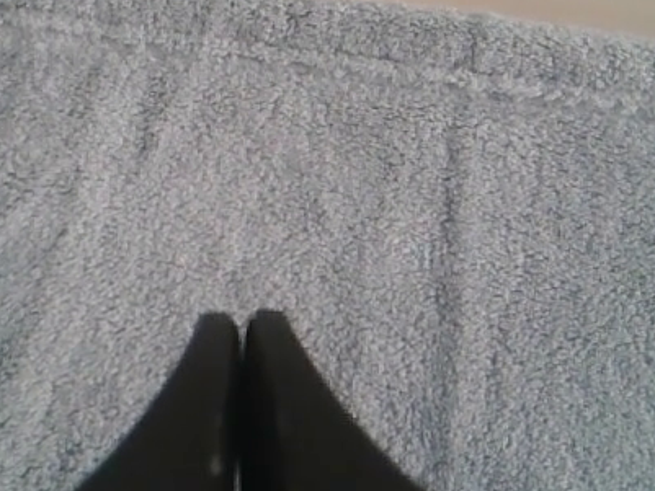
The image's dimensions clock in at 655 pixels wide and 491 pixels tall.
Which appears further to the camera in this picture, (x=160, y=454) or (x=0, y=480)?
(x=0, y=480)

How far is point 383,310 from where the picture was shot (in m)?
0.205

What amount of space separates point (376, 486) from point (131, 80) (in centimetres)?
16.3

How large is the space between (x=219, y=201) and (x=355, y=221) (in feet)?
0.116

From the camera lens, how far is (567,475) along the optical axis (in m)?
0.200

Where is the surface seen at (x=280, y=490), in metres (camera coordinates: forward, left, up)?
(0.076, 0.004, -0.022)

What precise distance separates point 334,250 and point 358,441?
4.86 inches

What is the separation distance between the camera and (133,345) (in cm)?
19.9

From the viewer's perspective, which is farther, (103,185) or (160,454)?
(103,185)

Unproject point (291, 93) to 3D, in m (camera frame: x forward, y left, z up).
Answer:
(0.216, 0.010, 0.041)

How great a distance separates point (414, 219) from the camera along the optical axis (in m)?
0.211

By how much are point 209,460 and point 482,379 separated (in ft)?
0.438

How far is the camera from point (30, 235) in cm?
20.3

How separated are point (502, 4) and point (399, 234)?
0.239 feet

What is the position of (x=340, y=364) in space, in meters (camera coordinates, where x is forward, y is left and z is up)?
(0.202, -0.003, -0.029)

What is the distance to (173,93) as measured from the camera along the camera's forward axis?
0.701ft

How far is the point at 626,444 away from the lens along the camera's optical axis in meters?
0.203

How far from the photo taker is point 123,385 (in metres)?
0.197

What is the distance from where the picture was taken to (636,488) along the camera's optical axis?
0.658 ft

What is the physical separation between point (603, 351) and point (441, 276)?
41 millimetres
